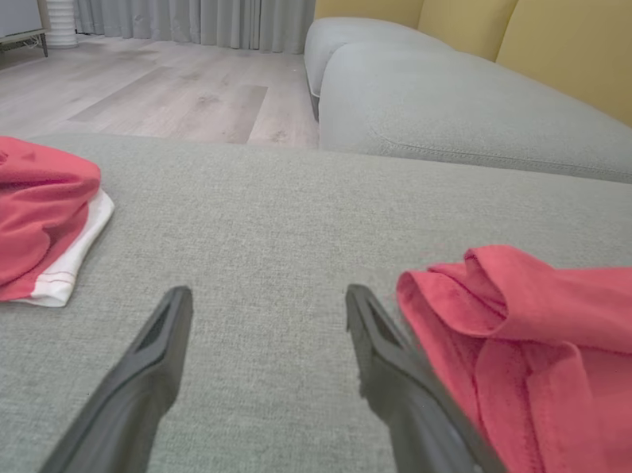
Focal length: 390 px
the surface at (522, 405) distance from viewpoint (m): 0.154
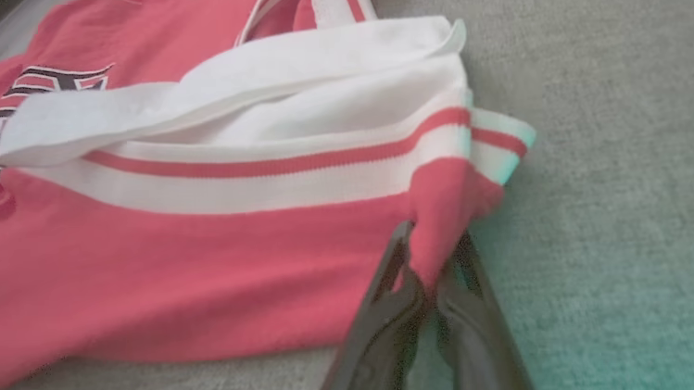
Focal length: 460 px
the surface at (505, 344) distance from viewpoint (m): 0.066
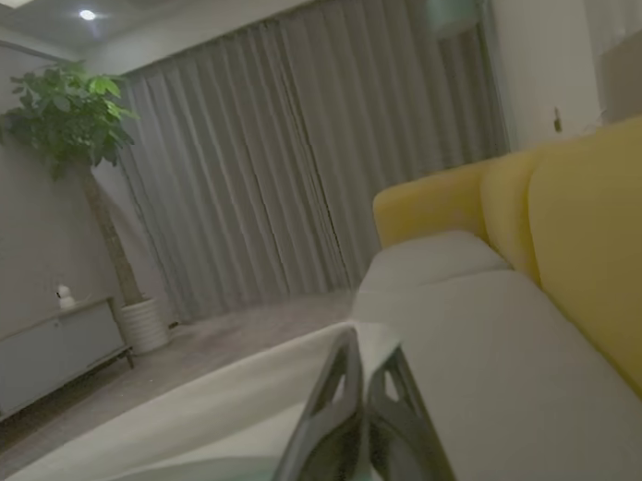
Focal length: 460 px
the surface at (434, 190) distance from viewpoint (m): 2.561
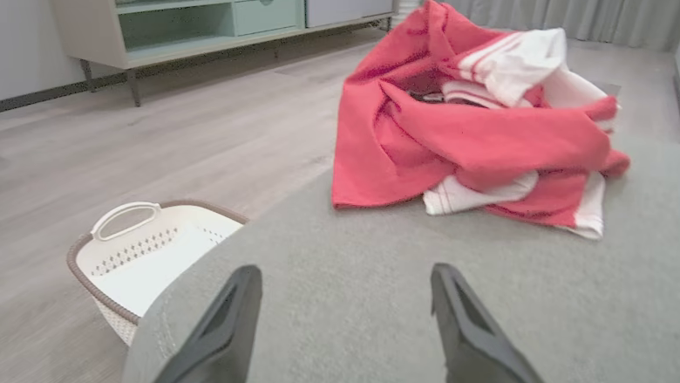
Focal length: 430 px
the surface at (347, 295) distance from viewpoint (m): 0.233
